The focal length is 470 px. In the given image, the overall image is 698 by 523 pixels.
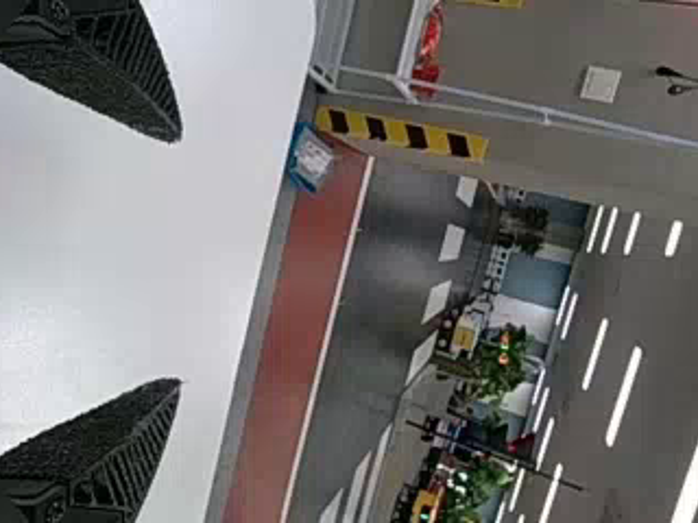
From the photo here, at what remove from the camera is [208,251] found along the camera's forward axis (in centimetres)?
42.1

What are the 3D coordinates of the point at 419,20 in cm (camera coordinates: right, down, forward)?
(26.5, -89.6, 173.2)

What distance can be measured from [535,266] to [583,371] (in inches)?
148.99

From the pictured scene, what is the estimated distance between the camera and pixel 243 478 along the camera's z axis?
257.5cm

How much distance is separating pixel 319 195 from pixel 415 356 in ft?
16.37

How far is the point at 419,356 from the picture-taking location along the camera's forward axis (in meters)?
7.34

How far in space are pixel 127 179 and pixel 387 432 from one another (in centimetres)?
663.4

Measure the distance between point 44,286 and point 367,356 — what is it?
424.1 centimetres

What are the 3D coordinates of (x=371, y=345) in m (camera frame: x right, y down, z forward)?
(0.220, 0.785, 4.423)

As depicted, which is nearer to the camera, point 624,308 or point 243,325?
point 243,325

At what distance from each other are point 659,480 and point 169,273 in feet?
16.33

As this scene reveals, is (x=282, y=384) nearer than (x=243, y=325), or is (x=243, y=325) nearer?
(x=243, y=325)

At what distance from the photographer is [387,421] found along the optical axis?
6.26 meters

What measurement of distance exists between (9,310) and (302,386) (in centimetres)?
287.4

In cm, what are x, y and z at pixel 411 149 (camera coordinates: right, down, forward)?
(28.2, -50.5, 211.4)

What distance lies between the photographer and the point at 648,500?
406.2 centimetres

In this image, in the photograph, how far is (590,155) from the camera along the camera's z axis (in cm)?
179.0

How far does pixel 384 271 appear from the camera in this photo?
4.18 m

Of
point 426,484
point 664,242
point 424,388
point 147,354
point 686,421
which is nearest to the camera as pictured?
point 147,354

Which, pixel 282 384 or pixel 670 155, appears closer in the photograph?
pixel 670 155

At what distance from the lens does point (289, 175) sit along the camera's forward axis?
207.9 centimetres

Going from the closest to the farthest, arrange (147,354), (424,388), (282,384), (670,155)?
(147,354) → (670,155) → (282,384) → (424,388)

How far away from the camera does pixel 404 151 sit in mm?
2224
